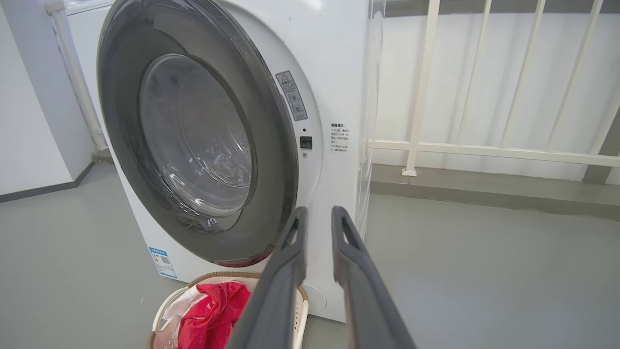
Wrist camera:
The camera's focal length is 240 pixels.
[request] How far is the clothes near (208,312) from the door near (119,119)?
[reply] About 45.1 cm.
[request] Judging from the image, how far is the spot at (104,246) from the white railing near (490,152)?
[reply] About 182.7 cm.
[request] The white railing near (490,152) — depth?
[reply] About 121.5 cm.
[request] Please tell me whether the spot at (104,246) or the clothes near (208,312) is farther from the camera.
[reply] The spot at (104,246).
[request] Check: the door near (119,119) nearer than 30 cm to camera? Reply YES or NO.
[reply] NO.
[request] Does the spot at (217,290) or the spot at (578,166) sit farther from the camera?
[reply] The spot at (578,166).
